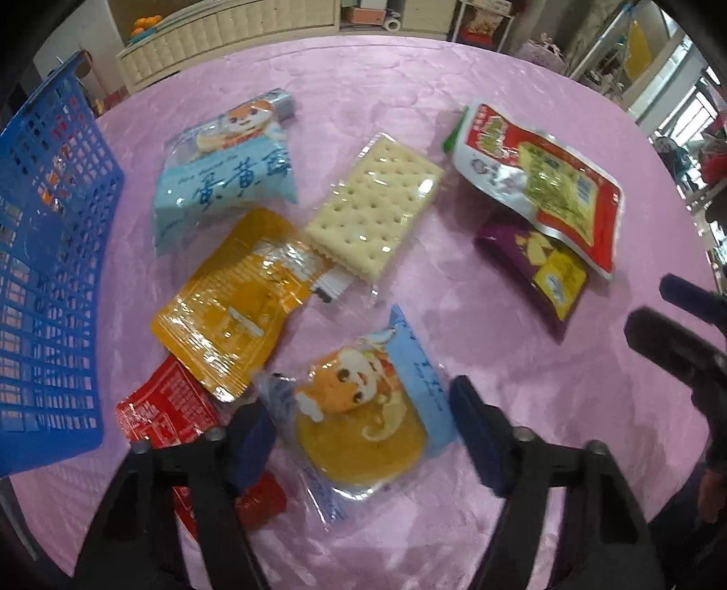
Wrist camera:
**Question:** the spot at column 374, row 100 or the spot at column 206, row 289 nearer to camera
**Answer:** The spot at column 206, row 289.

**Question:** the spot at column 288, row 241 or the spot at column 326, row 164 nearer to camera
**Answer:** The spot at column 288, row 241.

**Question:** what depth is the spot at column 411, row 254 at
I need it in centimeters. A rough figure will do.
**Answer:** Approx. 13 centimetres.

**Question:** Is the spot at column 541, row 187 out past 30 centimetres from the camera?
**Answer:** No.

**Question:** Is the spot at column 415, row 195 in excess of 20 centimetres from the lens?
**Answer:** No.

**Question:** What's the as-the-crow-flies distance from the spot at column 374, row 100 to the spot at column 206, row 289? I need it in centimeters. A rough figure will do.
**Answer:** Approx. 17 centimetres.

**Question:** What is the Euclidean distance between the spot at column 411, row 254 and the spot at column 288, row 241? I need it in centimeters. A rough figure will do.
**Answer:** Approx. 6 centimetres.

